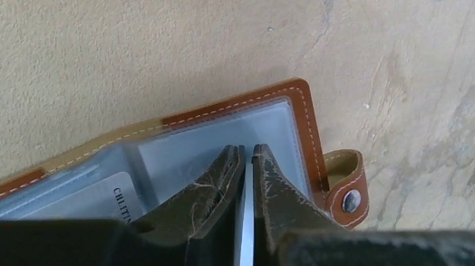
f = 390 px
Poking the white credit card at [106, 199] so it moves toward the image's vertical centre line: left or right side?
left

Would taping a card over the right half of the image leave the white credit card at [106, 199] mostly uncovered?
yes

